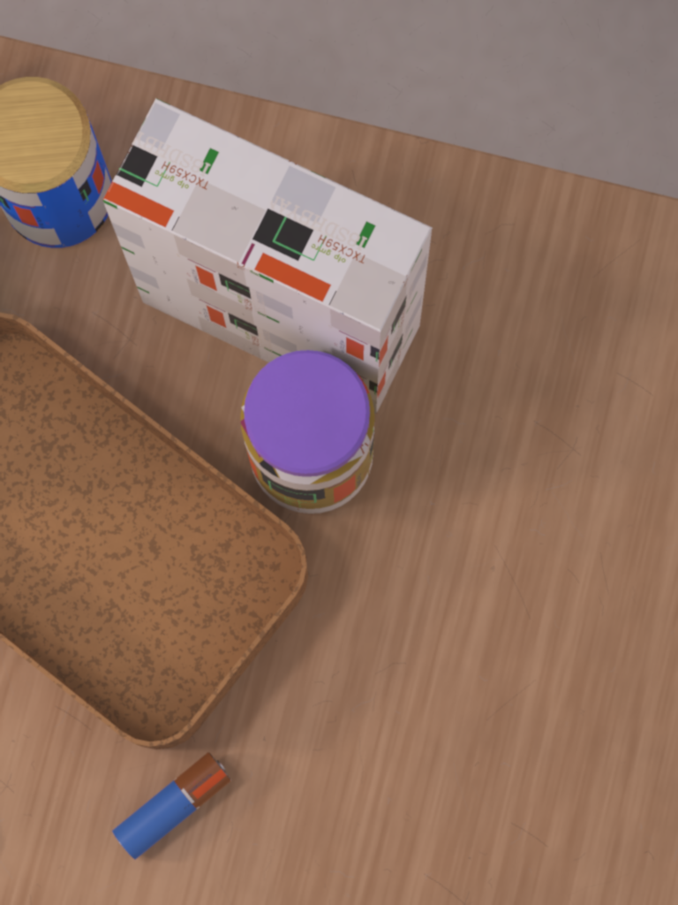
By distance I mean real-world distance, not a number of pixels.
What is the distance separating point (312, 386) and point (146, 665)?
21.1cm

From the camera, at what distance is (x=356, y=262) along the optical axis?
1090 millimetres

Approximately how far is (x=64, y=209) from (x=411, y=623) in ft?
1.010

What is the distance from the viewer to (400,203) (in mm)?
1317

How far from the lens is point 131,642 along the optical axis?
1.268 m

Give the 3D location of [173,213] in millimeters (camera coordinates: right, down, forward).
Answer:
(-82, -118, 1095)

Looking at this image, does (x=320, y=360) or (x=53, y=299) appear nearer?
(x=320, y=360)

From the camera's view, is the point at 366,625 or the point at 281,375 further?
the point at 366,625

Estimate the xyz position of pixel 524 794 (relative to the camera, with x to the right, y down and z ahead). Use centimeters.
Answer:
(10.6, 19.5, 125.7)

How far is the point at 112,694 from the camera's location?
1.263 m

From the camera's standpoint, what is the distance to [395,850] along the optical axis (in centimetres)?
125.2

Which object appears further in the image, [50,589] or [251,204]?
[50,589]

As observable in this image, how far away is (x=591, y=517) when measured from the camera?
1.284 meters

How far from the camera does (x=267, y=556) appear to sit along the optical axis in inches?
50.24

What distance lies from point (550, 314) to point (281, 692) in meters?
0.273

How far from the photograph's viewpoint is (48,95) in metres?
1.202

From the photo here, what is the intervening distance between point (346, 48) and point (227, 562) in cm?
98.4
